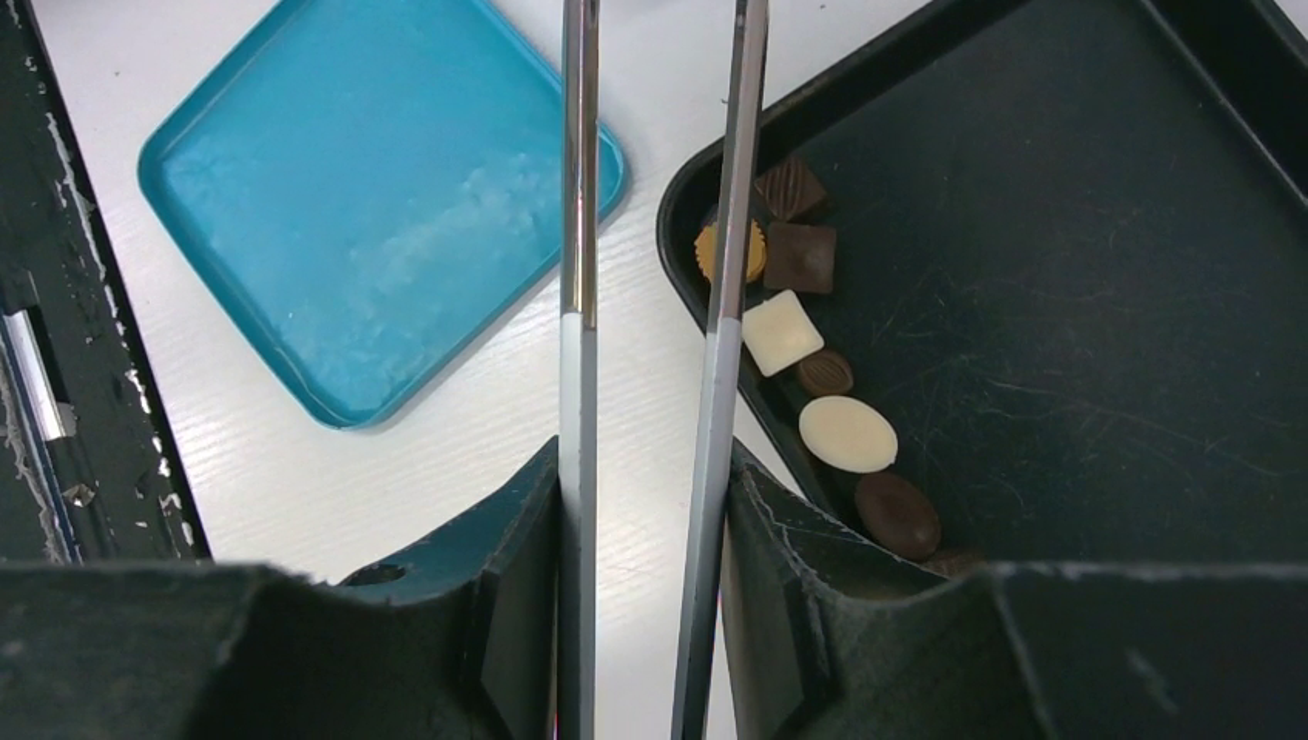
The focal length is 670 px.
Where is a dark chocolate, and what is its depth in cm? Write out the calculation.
Pixel: (896, 512)
Endpoints: (861, 479), (933, 551)
Size in the image = √((933 − 861)² + (551 − 479)²) = 102 px
Real size ≈ 3.7 cm
Distance = focal length × real size ÷ size in the image = 670 × 3.7 ÷ 102 = 24.3 cm
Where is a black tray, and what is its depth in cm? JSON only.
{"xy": [1051, 145], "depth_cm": 27.2}
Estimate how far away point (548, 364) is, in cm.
29.7
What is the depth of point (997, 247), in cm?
27.3
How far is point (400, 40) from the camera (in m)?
0.316
